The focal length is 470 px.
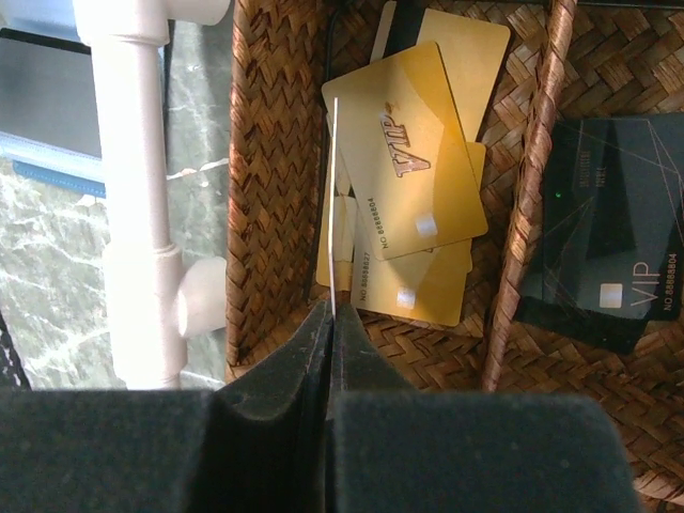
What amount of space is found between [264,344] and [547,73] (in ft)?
0.468

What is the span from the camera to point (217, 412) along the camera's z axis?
36 mm

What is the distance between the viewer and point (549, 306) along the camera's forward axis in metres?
0.206

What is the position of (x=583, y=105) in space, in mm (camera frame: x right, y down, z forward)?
(98, -61, 184)

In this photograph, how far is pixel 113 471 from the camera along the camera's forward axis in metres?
0.030

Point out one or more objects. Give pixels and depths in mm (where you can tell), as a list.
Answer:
- wicker basket [248,160]: 160 mm
- thin card [331,204]

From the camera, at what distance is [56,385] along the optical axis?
331 millimetres

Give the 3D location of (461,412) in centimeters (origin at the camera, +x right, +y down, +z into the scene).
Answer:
(0.8, 1.1, 3.2)

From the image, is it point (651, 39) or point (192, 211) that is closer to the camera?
point (651, 39)

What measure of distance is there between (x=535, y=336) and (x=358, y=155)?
0.117m

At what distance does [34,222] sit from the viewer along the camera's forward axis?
298 millimetres

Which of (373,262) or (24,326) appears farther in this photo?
(24,326)

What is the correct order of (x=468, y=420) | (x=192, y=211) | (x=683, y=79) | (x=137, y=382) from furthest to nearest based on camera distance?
(x=192, y=211), (x=137, y=382), (x=683, y=79), (x=468, y=420)

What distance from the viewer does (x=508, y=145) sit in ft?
0.645

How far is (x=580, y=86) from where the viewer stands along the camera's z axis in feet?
0.599

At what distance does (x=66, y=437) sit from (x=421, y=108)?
0.631ft

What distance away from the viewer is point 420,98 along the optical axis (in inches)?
7.84

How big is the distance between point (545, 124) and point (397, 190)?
0.095 meters
